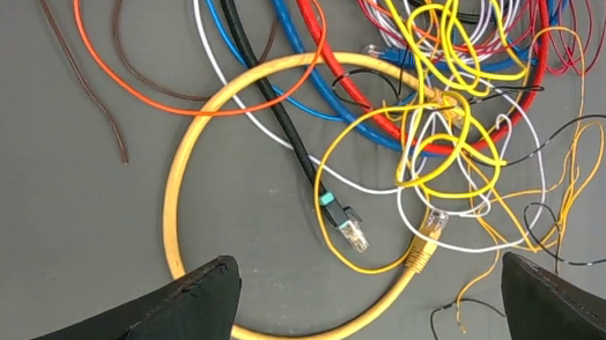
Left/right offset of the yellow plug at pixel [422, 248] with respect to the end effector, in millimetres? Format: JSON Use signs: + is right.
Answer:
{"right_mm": 35}
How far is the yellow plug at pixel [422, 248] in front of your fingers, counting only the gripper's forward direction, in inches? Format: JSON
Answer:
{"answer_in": 3.5}
